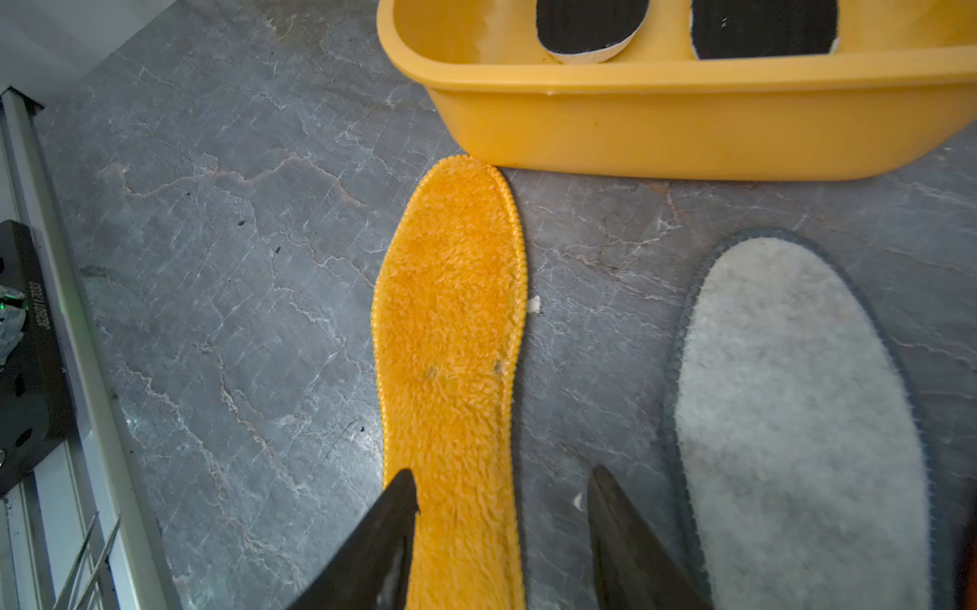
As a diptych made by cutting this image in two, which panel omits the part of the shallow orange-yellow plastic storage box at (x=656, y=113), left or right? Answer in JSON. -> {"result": "left"}
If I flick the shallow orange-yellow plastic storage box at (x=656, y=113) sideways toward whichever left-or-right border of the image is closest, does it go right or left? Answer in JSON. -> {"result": "right"}
